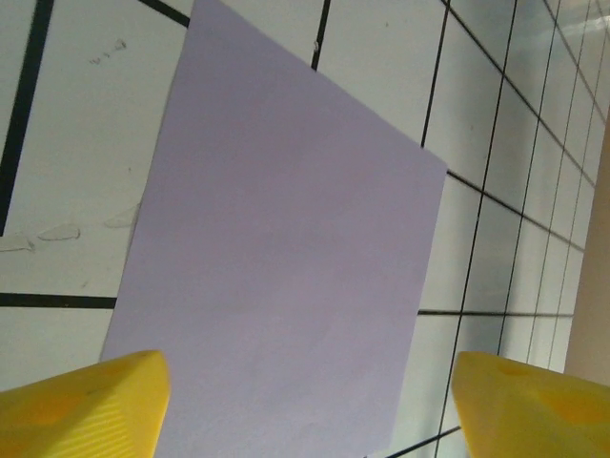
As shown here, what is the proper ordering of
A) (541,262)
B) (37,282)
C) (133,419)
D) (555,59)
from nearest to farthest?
(133,419) → (37,282) → (555,59) → (541,262)

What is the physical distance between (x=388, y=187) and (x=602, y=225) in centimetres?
59.1

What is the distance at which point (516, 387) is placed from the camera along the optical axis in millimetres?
71

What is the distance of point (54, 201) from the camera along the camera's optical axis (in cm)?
11.1

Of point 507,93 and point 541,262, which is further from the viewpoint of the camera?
point 541,262

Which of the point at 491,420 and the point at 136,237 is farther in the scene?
the point at 136,237

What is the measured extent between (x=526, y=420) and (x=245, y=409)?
130 mm

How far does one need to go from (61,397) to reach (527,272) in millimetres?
439

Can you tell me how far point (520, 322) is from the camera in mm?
406

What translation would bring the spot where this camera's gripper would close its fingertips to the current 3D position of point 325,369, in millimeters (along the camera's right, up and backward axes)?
(10, -40, -107)

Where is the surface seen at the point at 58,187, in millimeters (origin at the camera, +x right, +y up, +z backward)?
(-73, 13, -111)

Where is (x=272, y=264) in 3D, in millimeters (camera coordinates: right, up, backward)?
(-14, -15, -168)

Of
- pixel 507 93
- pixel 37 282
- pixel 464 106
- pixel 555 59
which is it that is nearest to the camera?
pixel 37 282

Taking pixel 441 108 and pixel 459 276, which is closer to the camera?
pixel 441 108

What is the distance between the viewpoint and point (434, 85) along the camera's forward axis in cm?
24.1

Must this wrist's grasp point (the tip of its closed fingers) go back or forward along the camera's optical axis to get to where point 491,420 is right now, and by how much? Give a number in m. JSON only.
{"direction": "back", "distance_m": 0.018}

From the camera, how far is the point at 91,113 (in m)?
0.115

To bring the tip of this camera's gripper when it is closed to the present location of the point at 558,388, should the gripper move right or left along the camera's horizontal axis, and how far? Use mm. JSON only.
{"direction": "right", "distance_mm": 47}

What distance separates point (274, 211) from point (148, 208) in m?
0.055

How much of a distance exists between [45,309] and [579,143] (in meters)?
0.593

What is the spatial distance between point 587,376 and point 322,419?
0.605 metres

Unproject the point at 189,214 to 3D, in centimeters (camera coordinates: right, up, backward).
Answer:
(-4.2, 0.6, -14.0)

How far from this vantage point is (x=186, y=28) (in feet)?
0.431

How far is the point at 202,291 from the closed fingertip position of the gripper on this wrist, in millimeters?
68

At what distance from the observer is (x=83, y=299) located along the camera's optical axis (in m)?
0.119

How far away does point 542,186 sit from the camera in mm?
407

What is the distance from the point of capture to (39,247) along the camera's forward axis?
11.0 cm
